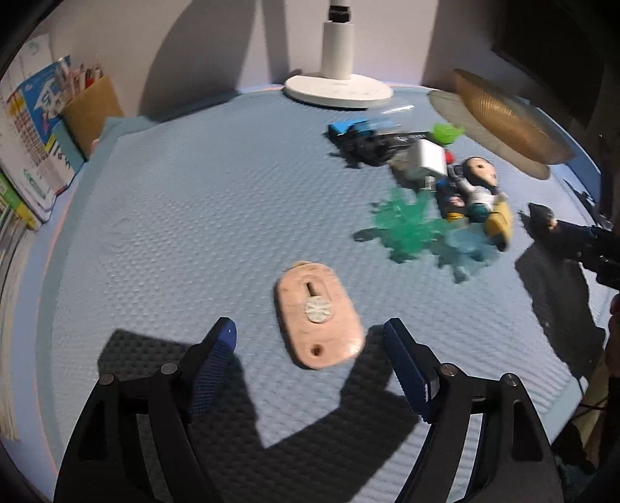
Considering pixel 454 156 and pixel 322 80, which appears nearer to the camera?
pixel 454 156

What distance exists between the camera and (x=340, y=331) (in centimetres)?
11.3

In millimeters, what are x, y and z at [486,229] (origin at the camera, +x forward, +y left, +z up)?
(127, -120, 20)

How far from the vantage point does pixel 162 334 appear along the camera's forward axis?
115 mm

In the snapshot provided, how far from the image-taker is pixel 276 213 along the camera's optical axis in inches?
6.33

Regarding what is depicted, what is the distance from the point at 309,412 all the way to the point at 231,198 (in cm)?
14.9

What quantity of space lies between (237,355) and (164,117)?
339 mm

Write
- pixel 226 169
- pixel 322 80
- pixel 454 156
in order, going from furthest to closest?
pixel 322 80, pixel 454 156, pixel 226 169

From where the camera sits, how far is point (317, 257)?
14.3 centimetres

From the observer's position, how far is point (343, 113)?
24.5 cm

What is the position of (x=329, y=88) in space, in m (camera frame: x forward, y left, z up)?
(0.261, -0.029, 0.231)

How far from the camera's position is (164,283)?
0.433ft

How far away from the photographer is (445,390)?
0.204ft

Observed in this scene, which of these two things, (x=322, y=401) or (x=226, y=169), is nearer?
(x=322, y=401)

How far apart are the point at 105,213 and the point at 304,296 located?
0.206m

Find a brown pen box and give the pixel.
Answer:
(94, 118)

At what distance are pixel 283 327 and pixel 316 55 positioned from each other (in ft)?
1.422

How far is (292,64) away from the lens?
12.26 inches
